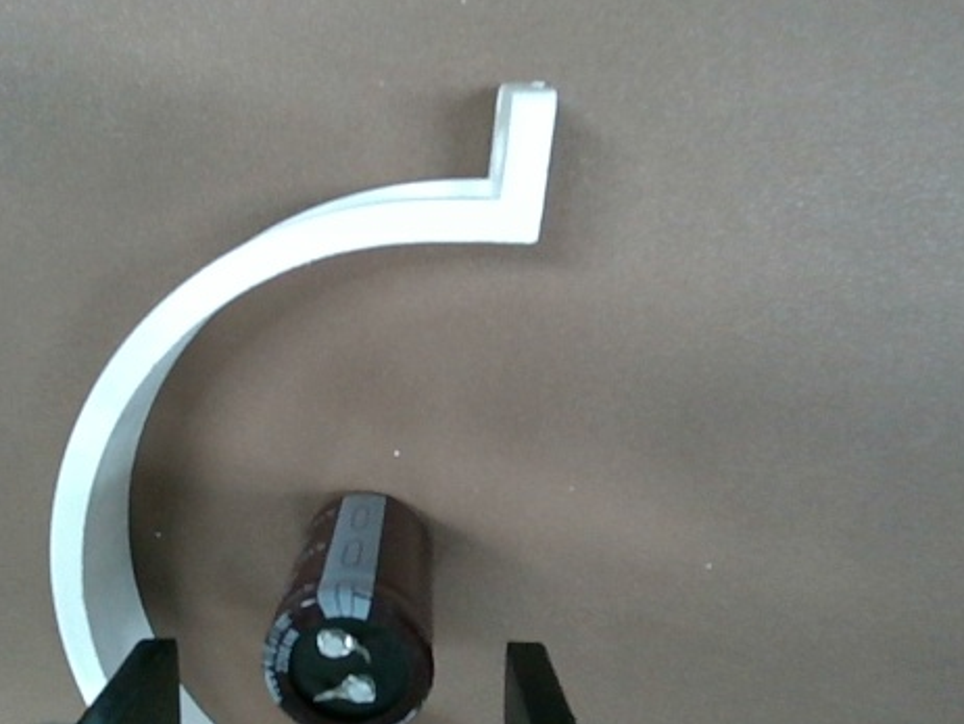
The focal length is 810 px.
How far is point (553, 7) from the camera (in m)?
0.145
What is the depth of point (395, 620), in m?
0.134
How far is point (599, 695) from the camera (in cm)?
18.4
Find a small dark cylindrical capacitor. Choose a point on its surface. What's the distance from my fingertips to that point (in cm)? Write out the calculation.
Where the fingertips would meet: at (339, 706), depth ≈ 16.4 cm
Small dark cylindrical capacitor: at (349, 662), depth ≈ 13.6 cm
Ahead = object depth - fingertip depth = 13.6 - 16.4 = -2.8 cm
Right of the fingertips ≈ 0.3 cm
Down from the fingertips ≈ -1.8 cm
Distance = √(ahead² + right² + down²) = √((-2.8)² + 0.3² + (-1.8)²) = 3.3 cm
